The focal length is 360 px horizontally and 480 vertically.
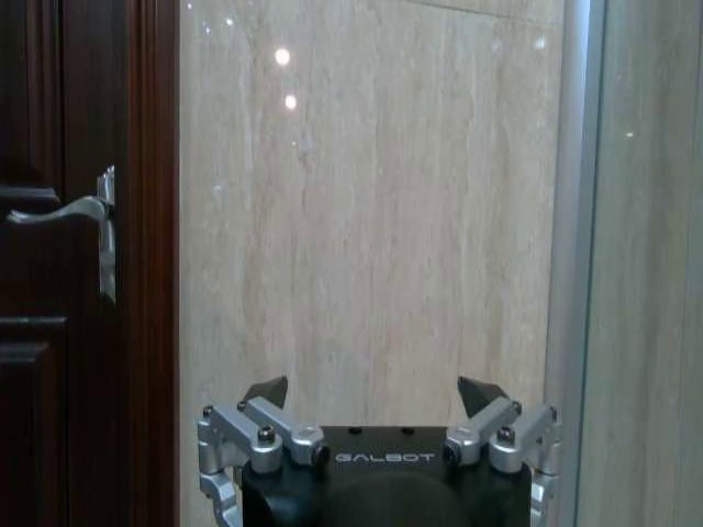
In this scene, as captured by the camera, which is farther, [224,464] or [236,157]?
[236,157]

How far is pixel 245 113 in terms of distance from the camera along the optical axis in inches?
17.66

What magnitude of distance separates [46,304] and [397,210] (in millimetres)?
520

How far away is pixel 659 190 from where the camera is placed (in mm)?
542

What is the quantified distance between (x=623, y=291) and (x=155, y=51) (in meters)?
0.69

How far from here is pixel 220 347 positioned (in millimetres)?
460

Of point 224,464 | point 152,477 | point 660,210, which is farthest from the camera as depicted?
point 660,210

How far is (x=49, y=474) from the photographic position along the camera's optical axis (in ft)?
1.75

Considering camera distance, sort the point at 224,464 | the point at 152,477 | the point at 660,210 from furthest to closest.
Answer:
1. the point at 660,210
2. the point at 152,477
3. the point at 224,464

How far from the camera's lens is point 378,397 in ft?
1.62

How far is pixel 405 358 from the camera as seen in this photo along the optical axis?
49.8 centimetres

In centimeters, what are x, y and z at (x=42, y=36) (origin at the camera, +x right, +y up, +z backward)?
(-44.0, 24.2, -50.0)

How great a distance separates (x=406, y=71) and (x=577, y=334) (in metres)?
0.36

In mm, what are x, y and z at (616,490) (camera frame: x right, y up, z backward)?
(414, -266, -559)

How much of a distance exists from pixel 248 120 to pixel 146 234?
0.16 m

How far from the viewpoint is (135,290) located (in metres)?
0.42

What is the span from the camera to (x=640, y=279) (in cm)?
54.6

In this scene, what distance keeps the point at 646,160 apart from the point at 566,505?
1.327ft

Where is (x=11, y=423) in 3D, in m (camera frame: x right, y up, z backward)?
(-0.505, -0.173, -0.521)

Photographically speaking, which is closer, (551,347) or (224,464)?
(224,464)

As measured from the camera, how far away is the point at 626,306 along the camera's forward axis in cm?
54.2

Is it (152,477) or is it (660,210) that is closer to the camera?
(152,477)

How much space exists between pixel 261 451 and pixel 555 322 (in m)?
0.51
